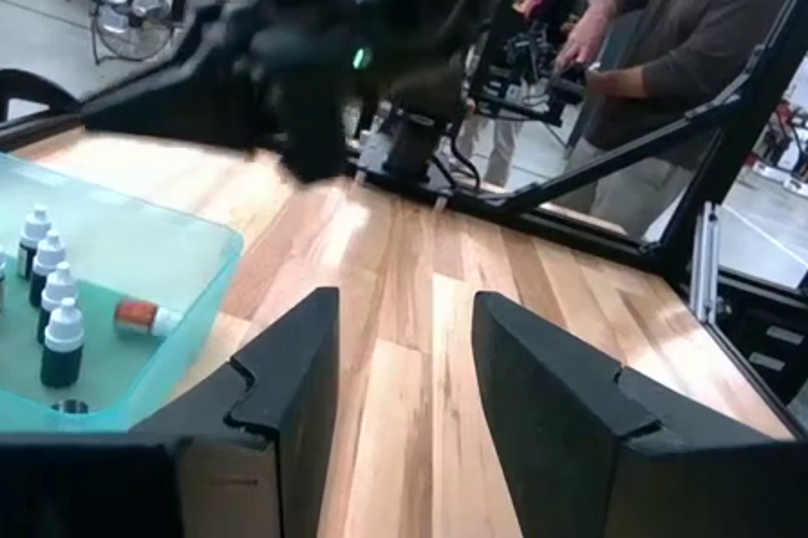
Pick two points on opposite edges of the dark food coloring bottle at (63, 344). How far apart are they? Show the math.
Real size ≈ 4.7 cm
Endpoints: (58, 388), (69, 298)
Size in the image = √((69 - 58)² + (388 - 298)²) = 91 px
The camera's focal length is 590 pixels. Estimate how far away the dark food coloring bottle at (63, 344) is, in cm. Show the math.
Distance from the camera = focal length · real size / size in the image = 590 · 4.7 / 91 = 30.5 cm
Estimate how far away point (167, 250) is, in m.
0.397
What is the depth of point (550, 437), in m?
0.075
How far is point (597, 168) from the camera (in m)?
0.738
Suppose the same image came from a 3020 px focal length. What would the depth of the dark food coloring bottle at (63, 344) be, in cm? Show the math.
Distance from the camera = focal length · real size / size in the image = 3020 · 4.7 / 91 = 156.0 cm
